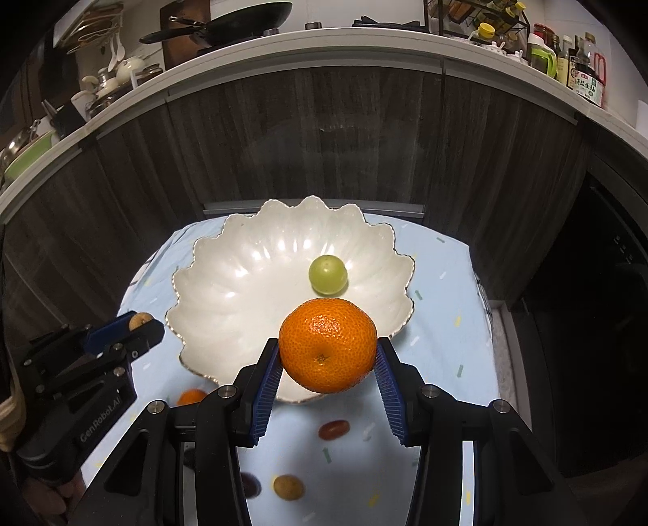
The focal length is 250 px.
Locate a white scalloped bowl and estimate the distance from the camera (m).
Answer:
[243, 283], 0.339 m

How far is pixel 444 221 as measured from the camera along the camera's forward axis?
556 mm

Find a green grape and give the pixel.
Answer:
[328, 273]

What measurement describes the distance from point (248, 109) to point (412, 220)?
0.450 metres

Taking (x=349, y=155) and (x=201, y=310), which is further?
(x=349, y=155)

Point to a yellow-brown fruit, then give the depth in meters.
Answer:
(288, 486), 0.162 meters

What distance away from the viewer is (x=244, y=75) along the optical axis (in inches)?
13.66

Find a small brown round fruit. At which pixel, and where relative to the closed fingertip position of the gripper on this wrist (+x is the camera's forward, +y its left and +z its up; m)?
(140,321), offset (0.013, 0.137, 0.006)

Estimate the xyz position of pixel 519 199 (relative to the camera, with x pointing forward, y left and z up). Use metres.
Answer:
(0.451, -0.467, 0.193)

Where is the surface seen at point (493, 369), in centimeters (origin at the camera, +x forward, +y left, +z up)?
(22.5, -18.8, -10.4)

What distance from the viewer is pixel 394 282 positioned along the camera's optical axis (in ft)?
0.917

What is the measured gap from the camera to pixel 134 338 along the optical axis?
123mm

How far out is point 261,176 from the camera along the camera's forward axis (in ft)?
1.755

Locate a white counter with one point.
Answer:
[303, 48]

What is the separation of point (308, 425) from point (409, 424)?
19.1 cm

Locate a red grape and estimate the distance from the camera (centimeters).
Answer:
[333, 429], 20.6 centimeters

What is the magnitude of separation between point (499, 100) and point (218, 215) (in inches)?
28.94

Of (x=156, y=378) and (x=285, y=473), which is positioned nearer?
(x=285, y=473)

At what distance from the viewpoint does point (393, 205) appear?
0.550m

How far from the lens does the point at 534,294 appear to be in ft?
1.835

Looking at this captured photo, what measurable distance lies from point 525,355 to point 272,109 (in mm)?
941

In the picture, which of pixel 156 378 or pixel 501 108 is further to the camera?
pixel 501 108

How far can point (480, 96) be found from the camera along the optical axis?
31.0 centimetres
